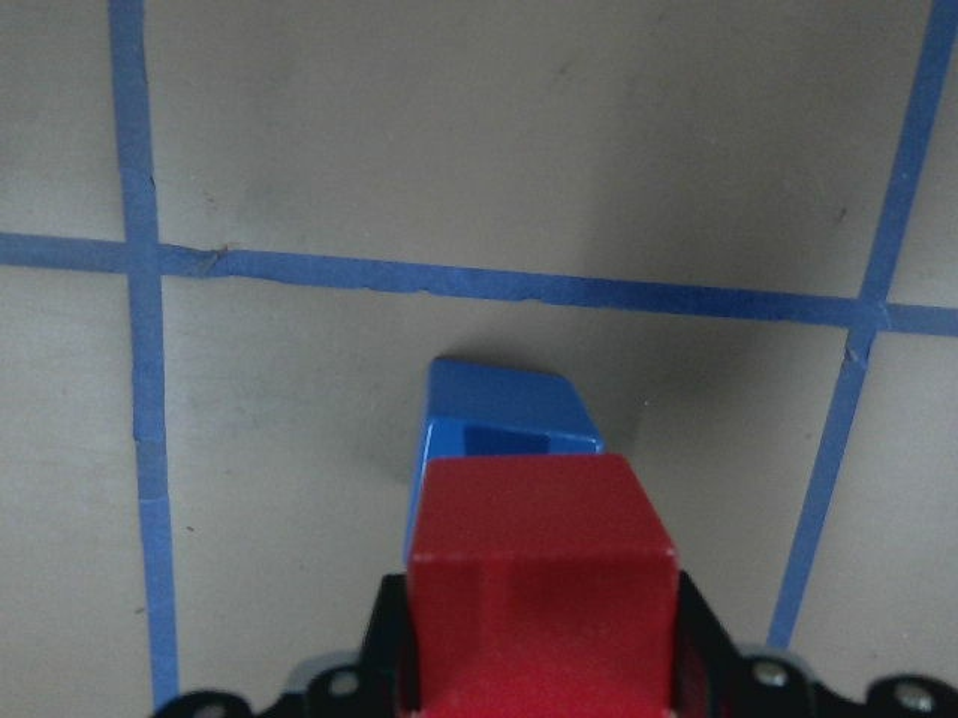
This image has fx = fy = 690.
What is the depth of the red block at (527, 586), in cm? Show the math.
Physical size ≈ 4.8 cm
Edge pixels: (409, 586), (677, 586)
Apparent size = 677 - 409 = 268 px
Depth = focal length · physical size / apparent size = 690 · 4.8 / 268 = 12.4 cm
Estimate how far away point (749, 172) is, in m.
0.219
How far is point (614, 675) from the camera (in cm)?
12.7
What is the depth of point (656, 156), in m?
0.215
